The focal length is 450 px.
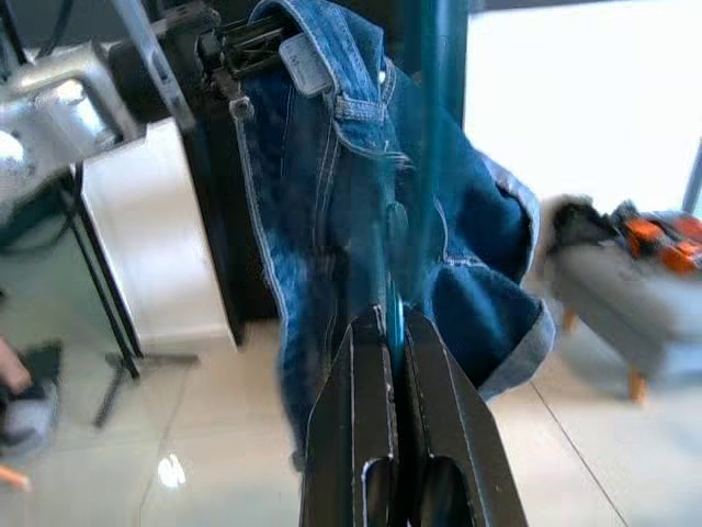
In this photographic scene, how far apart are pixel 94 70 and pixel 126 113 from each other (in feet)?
0.094

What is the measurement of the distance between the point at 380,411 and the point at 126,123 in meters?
0.291

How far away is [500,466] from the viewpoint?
64mm

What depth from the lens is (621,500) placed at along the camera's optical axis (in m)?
1.003

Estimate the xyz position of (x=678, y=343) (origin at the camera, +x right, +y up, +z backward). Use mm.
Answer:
(735, -191, -990)

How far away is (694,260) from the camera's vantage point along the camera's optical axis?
3.438 ft

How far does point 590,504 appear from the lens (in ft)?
3.287

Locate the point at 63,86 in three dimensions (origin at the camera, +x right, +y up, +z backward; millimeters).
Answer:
(-174, 104, -266)

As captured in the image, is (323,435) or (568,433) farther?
(568,433)

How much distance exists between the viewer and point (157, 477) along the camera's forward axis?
108.9 centimetres

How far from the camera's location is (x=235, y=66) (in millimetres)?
279

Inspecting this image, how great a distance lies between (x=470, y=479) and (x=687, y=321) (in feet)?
3.814

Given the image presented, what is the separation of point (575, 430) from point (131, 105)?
120.1cm

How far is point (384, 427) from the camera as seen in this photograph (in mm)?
65

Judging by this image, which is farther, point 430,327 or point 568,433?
point 568,433

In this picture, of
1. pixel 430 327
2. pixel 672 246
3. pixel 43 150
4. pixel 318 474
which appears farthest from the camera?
pixel 672 246

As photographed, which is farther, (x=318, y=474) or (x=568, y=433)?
(x=568, y=433)

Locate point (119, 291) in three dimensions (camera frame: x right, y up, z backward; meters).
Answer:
(-0.693, -0.100, -1.317)

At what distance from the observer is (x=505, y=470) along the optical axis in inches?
2.52

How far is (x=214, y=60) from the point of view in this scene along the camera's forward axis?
27.9cm

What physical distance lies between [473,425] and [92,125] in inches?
11.84

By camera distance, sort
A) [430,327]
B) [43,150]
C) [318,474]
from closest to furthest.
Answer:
[318,474] → [430,327] → [43,150]

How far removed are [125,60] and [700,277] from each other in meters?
1.256
